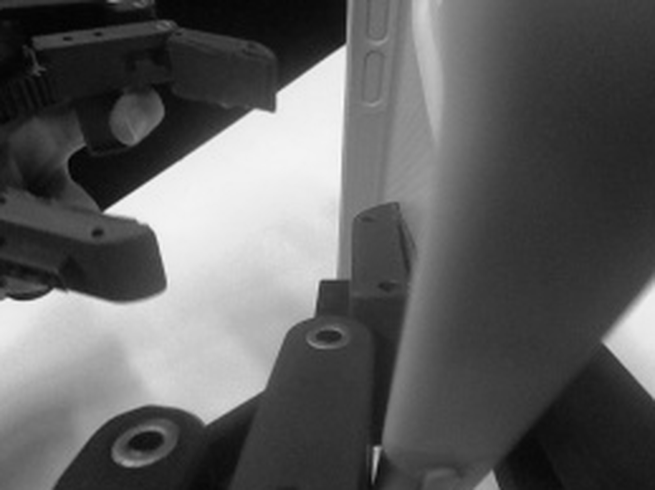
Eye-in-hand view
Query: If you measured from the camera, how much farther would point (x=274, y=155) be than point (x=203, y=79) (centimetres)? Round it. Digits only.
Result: 32
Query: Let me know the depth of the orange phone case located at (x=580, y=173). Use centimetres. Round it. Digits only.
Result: 4
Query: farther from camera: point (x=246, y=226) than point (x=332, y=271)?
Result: Yep.
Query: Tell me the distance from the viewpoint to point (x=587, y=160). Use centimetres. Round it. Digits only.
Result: 4
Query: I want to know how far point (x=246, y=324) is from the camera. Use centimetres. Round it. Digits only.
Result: 37
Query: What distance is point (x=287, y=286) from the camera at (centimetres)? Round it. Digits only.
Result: 38
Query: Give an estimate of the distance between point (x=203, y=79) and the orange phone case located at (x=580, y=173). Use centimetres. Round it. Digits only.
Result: 18
